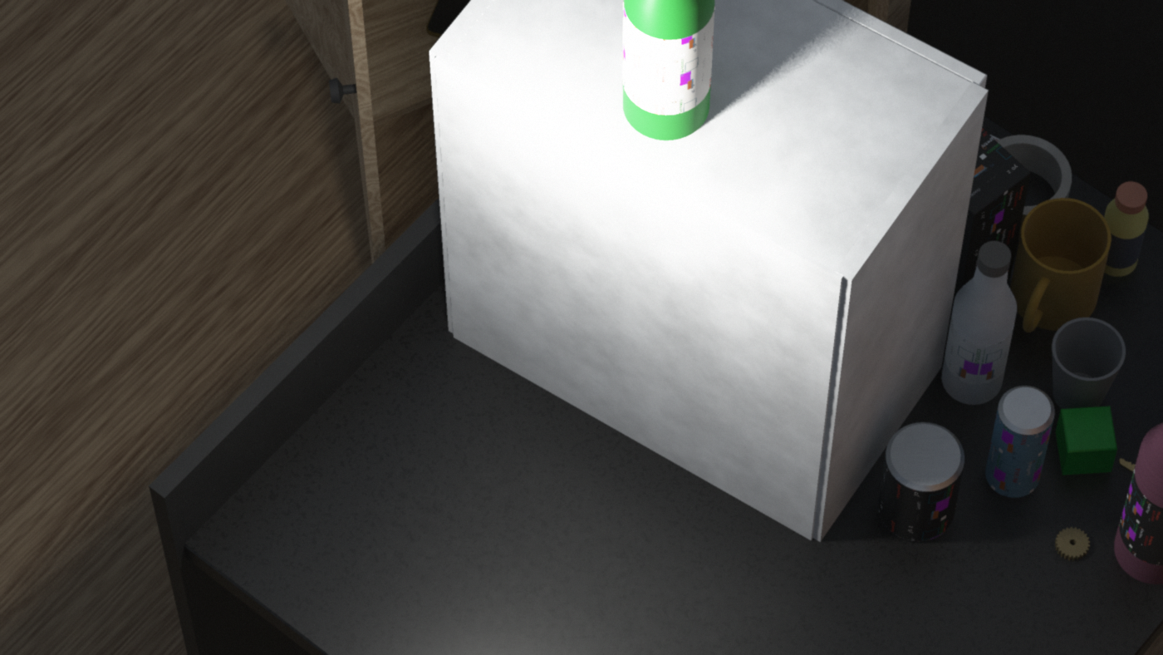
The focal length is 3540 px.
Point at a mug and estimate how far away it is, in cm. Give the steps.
Location: (1059, 263)
Edge pixels: (1047, 328), (1073, 198)
Apparent size = sqrt((1073 - 1047)**2 + (328 - 198)**2) = 133 px
Real size ~ 13.3 cm
Distance from the camera = focal length * real size / apparent size = 3540 * 13.3 / 133 = 354.0 cm
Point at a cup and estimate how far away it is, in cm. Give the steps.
Location: (1085, 361)
Edge pixels: (1089, 317), (1089, 406)
Apparent size = 406 - 317 = 89 px
Real size ~ 8.6 cm
Distance from the camera = focal length * real size / apparent size = 3540 * 8.6 / 89 = 342.1 cm
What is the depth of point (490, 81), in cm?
309.4
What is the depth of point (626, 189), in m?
3.087
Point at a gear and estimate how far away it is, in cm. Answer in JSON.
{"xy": [1074, 539], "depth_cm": 339.5}
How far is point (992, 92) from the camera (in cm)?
431.7
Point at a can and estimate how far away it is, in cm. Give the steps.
Location: (1019, 441)
Edge pixels: (992, 436), (1045, 447)
Apparent size = sqrt((1045 - 992)**2 + (447 - 436)**2) = 54 px
Real size ~ 5.1 cm
Distance from the camera = focal length * real size / apparent size = 3540 * 5.1 / 54 = 334.3 cm
